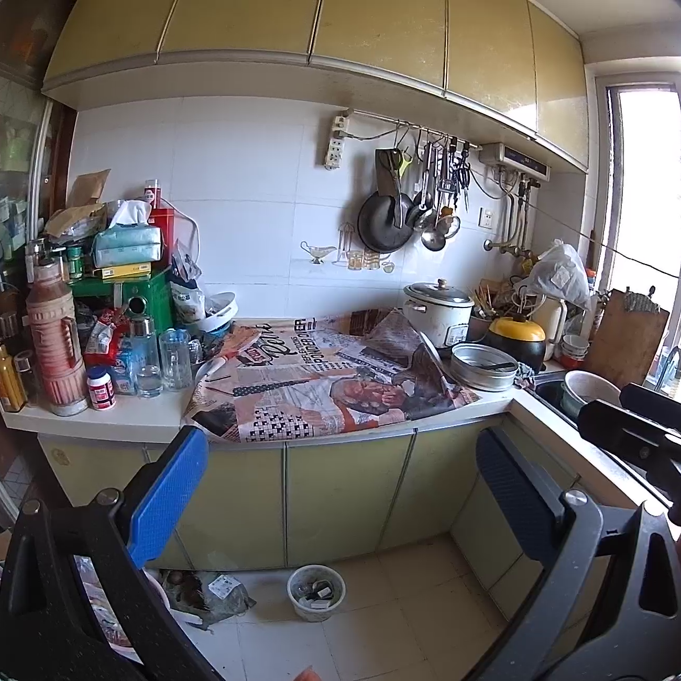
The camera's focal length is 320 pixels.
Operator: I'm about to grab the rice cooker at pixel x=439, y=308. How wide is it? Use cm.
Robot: 21.1 centimeters.
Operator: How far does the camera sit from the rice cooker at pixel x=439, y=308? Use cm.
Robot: 95.8 centimeters.
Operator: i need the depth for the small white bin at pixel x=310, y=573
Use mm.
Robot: 819 millimeters.
